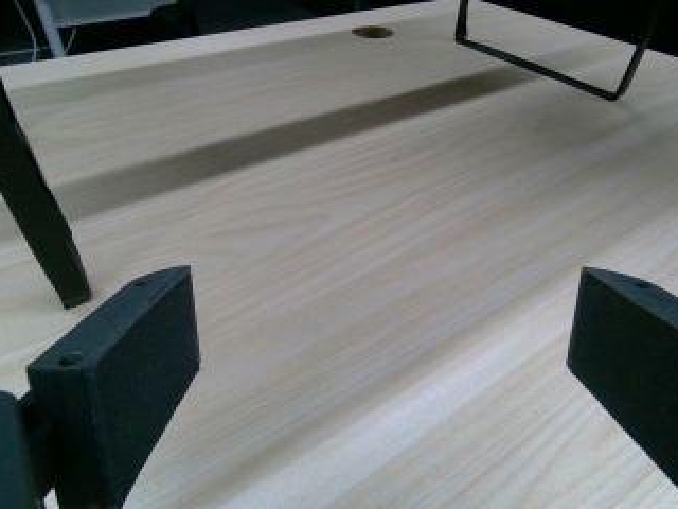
Q: what depth is the spot at pixel (5, 340) at
Give it in centimetres. Leave out the unit.
A: 17.5
Q: How far off is the spot at pixel (539, 73) from the spot at pixel (390, 376) in centimetres? Leave out the unit.
A: 36.8
Q: Under 7 cm from the camera, the spot at pixel (390, 376)?
A: no
